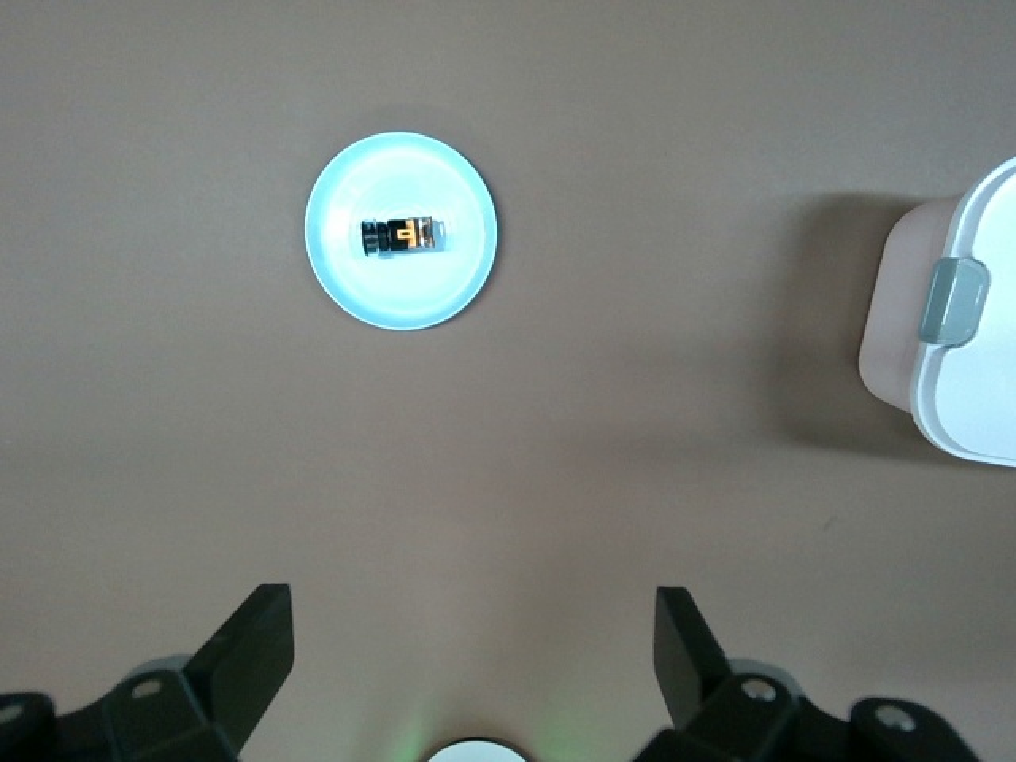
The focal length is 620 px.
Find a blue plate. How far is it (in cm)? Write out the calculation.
Location: (392, 175)
Opposite edges: (331, 161), (470, 301)
Size in the image = sqrt((470 - 331)^2 + (301 - 161)^2) = 197 px
True size: about 18.5 cm
Distance = focal length * true size / size in the image = 620 * 18.5 / 197 = 58.2 cm
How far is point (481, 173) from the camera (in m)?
0.59
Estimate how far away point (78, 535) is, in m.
0.67
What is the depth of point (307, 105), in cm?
58.5
